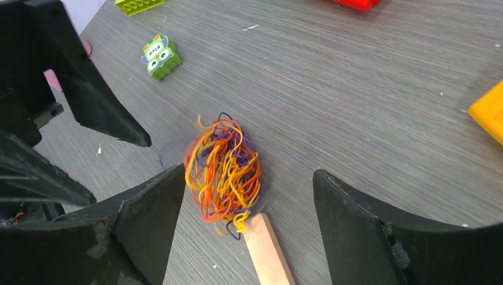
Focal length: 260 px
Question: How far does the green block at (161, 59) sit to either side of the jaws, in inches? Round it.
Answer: Left by 5 in.

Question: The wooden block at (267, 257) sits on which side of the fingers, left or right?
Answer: Right.

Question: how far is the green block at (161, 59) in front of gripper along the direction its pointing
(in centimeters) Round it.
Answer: Around 25 cm.

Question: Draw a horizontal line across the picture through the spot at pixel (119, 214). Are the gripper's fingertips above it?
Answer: Yes.

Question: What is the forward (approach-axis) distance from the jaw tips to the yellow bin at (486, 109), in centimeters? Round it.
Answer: Around 4 cm.

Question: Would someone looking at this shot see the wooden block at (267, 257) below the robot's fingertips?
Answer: Yes.

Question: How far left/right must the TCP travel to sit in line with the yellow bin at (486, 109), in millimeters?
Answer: Right by 160 mm.

